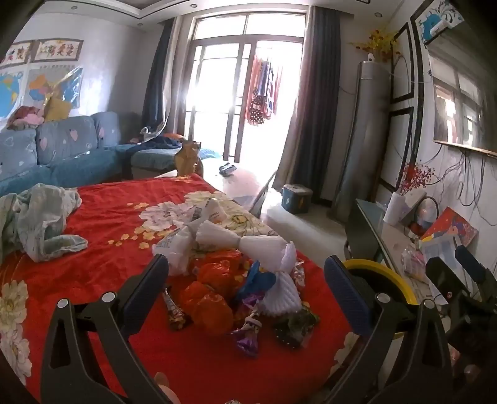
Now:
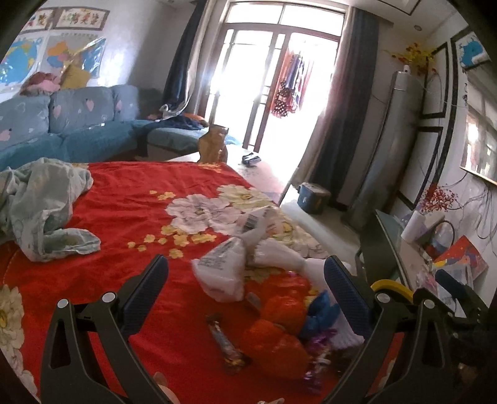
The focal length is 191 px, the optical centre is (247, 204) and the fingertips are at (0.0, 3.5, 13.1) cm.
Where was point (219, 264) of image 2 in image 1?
[167, 244]
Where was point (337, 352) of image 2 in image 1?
[269, 315]
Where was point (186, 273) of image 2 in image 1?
[150, 258]
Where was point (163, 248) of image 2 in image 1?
[135, 243]
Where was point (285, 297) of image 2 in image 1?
[213, 263]
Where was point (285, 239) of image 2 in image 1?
[238, 229]
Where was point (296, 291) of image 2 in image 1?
[227, 261]
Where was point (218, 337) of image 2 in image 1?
[166, 299]
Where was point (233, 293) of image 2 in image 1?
[178, 266]
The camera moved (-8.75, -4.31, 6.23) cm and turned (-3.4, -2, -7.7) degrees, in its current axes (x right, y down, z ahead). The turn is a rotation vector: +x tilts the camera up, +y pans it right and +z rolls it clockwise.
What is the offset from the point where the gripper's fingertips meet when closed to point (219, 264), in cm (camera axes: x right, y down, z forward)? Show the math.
Match in image 1: (167, 244)
Lens distortion: too large to triangulate
Depth ≈ 22.2 cm
Right of the camera ≈ -3.3 cm
Down from the camera ≈ 7.3 cm
Offset = (right, down, depth) - fingertips = (-3.3, 7.3, 22.2) - (0.0, 3.5, 13.1) = (-3.3, 3.8, 9.1) cm
Between the fingers? no
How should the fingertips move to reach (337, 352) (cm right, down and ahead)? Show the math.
Match in image 1: (269, 315)
Lens distortion: too large to triangulate
Depth ≈ 16.2 cm
Right of the camera ≈ 11.1 cm
Down from the camera ≈ 18.3 cm
Offset = (right, down, depth) - fingertips = (11.1, 18.3, 16.2) - (0.0, 3.5, 13.1) = (11.1, 14.8, 3.1) cm
Between the fingers? no
